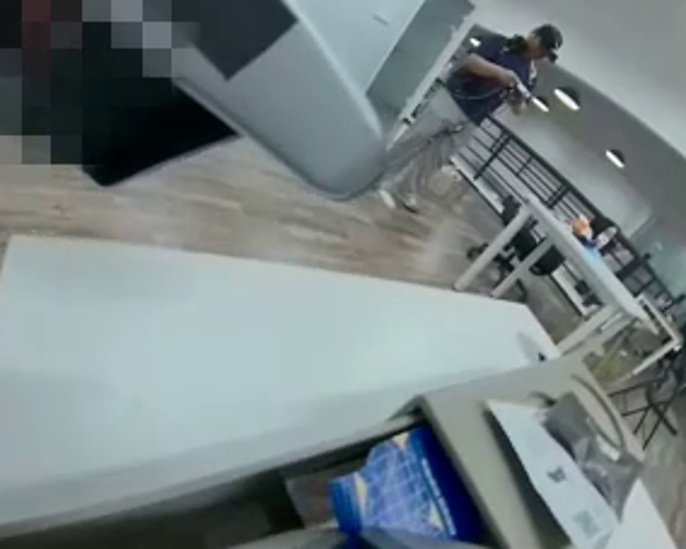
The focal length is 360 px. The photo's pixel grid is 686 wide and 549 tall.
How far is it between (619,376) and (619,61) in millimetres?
3710

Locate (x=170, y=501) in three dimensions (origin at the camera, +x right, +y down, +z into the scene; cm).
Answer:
(-5.6, 6.9, 9.5)

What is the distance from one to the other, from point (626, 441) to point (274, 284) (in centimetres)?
31.3

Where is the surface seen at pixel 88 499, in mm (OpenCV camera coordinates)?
(-102, 82, 109)

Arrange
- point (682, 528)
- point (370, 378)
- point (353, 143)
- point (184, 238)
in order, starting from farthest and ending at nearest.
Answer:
point (682, 528) → point (184, 238) → point (370, 378) → point (353, 143)

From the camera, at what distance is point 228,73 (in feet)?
0.24

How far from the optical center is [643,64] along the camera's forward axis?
337.6 cm

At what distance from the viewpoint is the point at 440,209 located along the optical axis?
3460mm

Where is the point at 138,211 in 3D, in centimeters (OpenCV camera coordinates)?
(-81.7, -27.5, 139.7)

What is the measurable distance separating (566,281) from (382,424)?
469.3 cm

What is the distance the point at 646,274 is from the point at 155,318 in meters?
5.77

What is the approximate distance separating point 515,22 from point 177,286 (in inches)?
251.04

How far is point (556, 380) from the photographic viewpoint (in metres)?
0.23

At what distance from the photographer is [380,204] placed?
2738 mm

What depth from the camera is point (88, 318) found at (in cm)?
16.9

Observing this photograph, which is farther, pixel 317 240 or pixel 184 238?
pixel 317 240

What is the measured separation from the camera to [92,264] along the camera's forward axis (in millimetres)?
194

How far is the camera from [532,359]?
1.325 feet

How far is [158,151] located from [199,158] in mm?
2048

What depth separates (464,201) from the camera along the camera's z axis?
4.20m

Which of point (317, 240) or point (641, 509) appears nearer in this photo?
point (641, 509)

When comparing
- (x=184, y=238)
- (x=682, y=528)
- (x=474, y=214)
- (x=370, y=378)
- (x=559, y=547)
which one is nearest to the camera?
(x=559, y=547)

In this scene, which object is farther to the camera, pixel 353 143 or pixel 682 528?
pixel 682 528
